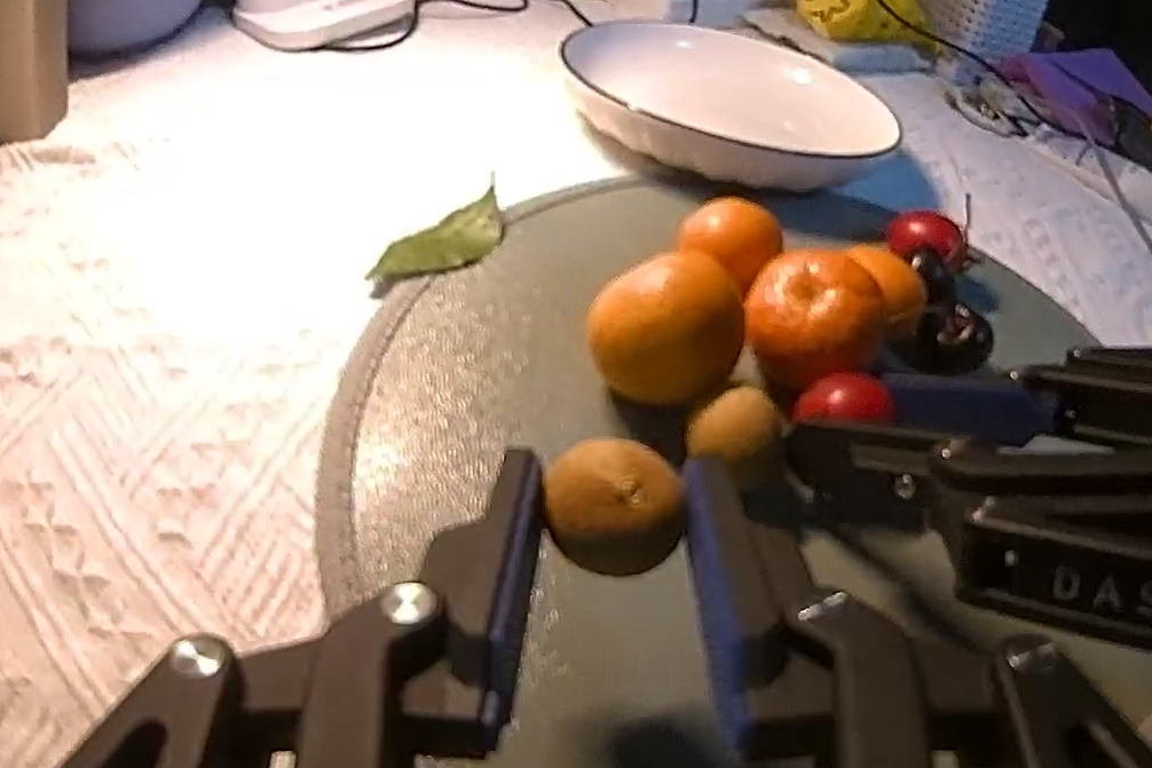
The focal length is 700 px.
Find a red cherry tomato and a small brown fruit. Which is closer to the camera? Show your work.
Red cherry tomato: at (845, 398), depth ~ 18.1 cm
Small brown fruit: at (613, 504), depth ~ 10.6 cm
Comparison: 10.6 < 18.1
Closer to the camera: small brown fruit
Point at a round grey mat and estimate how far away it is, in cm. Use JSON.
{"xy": [442, 386], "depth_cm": 19.0}
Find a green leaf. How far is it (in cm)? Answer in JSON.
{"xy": [442, 240], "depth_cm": 23.9}
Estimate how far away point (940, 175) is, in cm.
37.2
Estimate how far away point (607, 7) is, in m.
0.507
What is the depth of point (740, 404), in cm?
17.5
